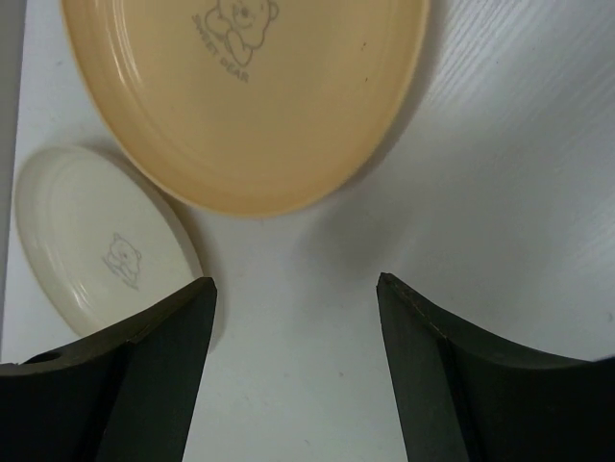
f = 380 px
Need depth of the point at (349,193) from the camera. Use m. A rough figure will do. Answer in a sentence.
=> The depth is 0.20 m.
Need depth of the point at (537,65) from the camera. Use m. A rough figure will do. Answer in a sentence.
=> The depth is 0.15 m.
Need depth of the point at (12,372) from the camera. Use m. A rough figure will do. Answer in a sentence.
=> The depth is 0.06 m.
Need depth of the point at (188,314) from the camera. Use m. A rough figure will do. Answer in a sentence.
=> The depth is 0.11 m.
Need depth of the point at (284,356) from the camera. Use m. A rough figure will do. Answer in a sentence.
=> The depth is 0.27 m.
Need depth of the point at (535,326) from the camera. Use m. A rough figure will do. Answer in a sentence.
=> The depth is 0.19 m.
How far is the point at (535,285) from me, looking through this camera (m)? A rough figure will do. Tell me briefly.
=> 0.18 m from the camera.
